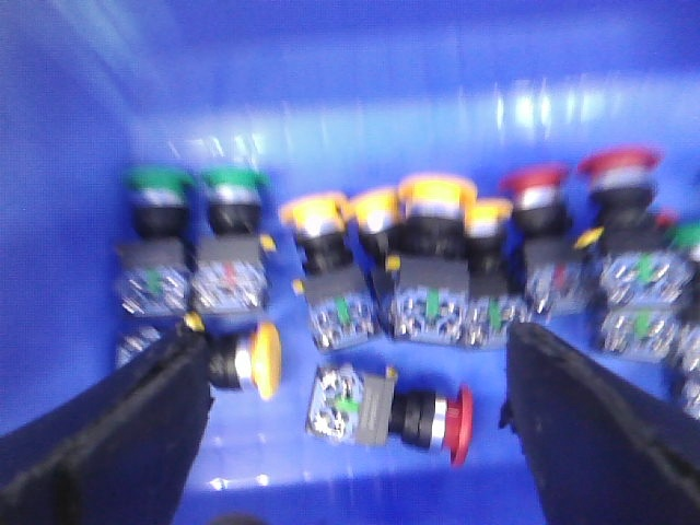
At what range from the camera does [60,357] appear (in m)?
0.219

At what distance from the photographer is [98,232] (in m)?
0.251

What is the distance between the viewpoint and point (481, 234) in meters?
0.263

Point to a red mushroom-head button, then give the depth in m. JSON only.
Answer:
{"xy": [459, 424], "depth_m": 0.267}

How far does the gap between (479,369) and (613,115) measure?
0.156 meters

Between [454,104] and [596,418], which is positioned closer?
[596,418]

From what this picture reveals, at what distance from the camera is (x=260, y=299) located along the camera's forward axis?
10.10 inches

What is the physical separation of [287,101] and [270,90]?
0.035 feet

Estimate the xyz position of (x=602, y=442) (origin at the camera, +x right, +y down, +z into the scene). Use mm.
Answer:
(36, 29, 78)

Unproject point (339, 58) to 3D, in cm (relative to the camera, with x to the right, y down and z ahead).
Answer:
(-0.6, -10.0, 29.7)

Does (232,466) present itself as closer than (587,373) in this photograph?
No

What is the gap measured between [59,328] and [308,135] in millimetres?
154

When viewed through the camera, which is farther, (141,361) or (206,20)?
(206,20)

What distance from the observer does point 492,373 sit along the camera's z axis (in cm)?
29.1

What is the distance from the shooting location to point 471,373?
0.953 ft

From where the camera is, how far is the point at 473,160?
30.2cm

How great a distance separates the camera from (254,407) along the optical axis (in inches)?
11.34

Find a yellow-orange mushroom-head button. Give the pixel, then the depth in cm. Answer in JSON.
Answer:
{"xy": [265, 359], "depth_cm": 26.2}

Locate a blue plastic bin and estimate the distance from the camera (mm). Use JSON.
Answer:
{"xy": [361, 98], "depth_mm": 296}

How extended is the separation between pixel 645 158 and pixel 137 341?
249 millimetres
